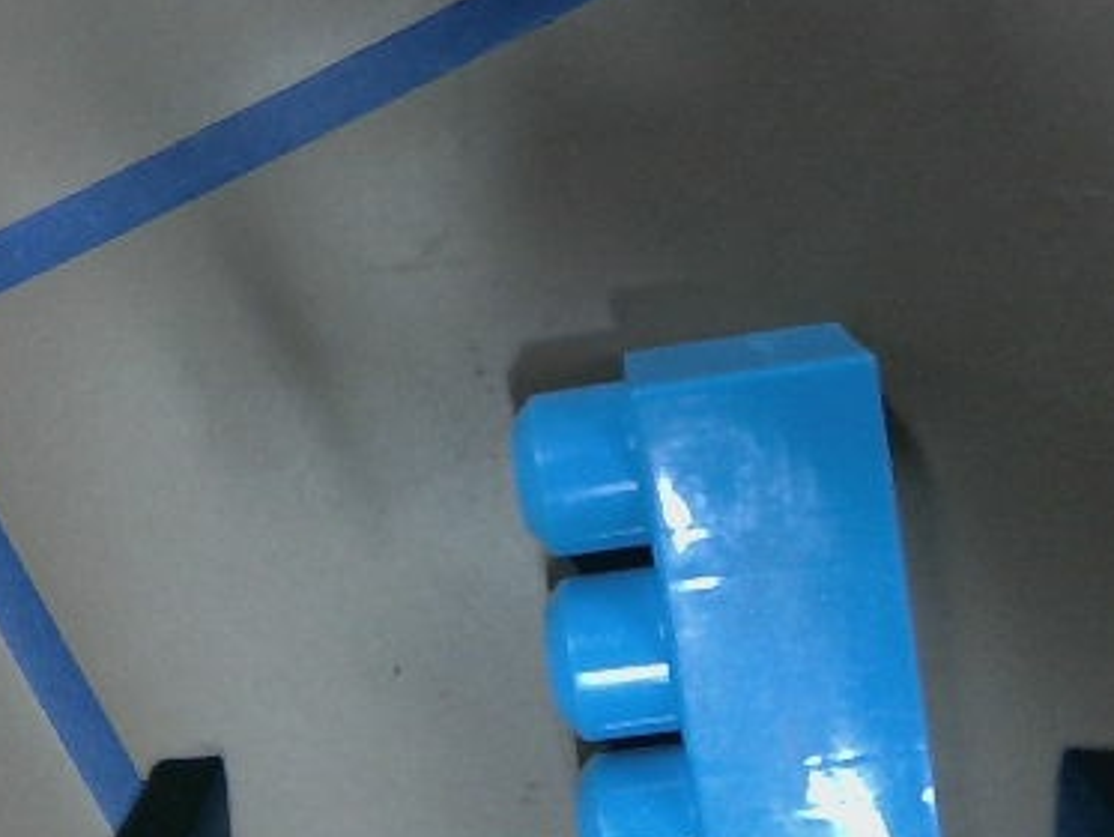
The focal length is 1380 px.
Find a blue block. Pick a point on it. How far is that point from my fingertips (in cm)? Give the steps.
Where the fingertips would meet: at (649, 777), depth ~ 16.0 cm
Blue block: at (736, 461), depth ~ 19.5 cm
Forward = object depth - fingertip depth = 19.5 - 16.0 = 3.5 cm
Right of the fingertips ~ 1.5 cm
Down from the fingertips ~ -3.2 cm
Straight-line distance = sqrt(forward**2 + right**2 + down**2) = sqrt(3.5**2 + 1.5**2 + (-3.2)**2) = 5.0 cm
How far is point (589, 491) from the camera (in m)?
0.206
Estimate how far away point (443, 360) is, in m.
0.226
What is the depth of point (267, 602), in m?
0.232
